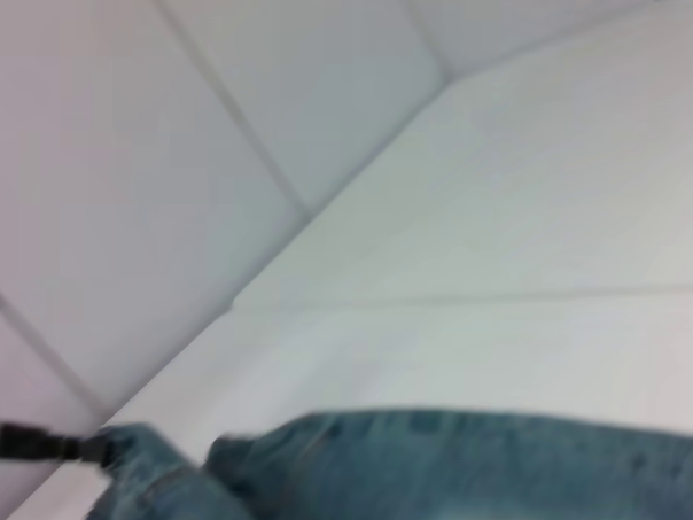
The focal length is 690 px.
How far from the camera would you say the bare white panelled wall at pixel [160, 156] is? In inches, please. The camera is 35.0 in from the bare white panelled wall at pixel [160, 156].
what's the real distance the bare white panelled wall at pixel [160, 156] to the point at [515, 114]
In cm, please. The distance is about 45.4 cm.
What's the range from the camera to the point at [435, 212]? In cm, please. Looks like 78.7 cm.
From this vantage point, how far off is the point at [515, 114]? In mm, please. It's about 882 mm away.
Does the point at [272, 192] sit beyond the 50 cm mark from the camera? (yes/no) Yes
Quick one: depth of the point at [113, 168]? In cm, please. 85.2 cm, roughly.
